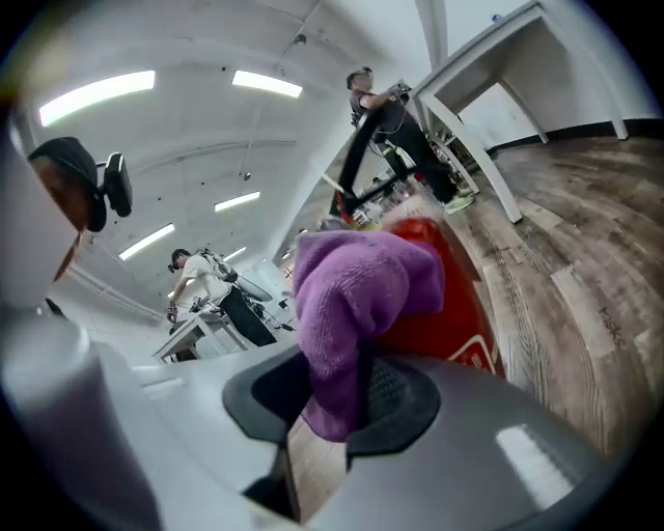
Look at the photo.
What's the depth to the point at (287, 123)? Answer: 2.87 meters
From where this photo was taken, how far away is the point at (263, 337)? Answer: 1.37 meters
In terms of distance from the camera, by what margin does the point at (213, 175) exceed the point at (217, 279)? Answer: 1.43 meters
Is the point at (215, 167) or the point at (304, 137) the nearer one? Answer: the point at (215, 167)
